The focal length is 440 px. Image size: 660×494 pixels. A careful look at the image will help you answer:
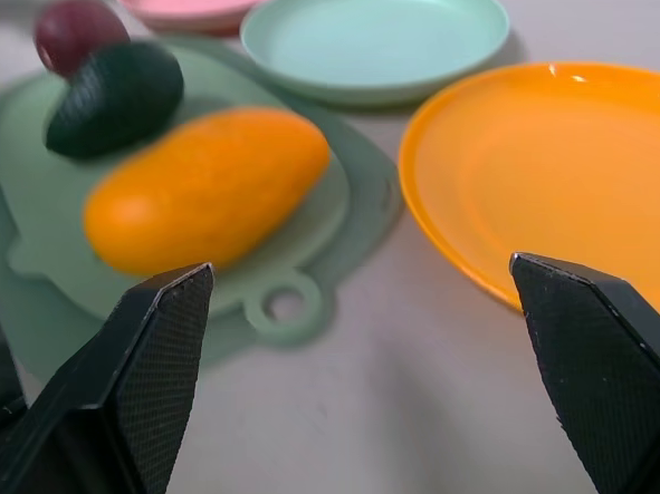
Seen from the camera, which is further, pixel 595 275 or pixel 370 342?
pixel 370 342

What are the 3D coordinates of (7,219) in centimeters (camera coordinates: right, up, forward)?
(-18.0, 1.6, 23.9)

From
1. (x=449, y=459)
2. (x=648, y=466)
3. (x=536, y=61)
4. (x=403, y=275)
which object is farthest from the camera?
(x=536, y=61)

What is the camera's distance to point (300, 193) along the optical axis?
0.199 metres

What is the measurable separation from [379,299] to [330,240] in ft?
0.130

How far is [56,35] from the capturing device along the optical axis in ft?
0.936

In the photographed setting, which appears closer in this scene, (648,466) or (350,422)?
(648,466)

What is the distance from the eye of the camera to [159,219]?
16.6 cm

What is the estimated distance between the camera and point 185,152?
0.586 feet

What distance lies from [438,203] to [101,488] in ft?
0.614

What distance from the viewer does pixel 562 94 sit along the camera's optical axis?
274 millimetres

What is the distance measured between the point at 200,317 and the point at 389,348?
4.12 inches

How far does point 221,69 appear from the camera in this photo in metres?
0.332

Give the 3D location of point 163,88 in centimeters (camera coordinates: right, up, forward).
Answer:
(-9.6, 9.2, 25.2)

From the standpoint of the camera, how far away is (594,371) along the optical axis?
0.073 m

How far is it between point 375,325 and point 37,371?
14.3cm

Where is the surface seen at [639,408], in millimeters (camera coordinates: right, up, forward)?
(44, -23, 63)

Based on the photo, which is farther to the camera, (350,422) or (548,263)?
(350,422)

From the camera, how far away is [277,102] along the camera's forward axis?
0.293m

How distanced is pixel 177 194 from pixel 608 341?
5.78 inches

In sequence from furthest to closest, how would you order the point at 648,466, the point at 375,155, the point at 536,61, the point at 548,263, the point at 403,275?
the point at 536,61
the point at 375,155
the point at 403,275
the point at 548,263
the point at 648,466

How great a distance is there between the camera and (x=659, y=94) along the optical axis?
10.19 inches

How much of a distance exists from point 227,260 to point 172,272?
0.317 feet
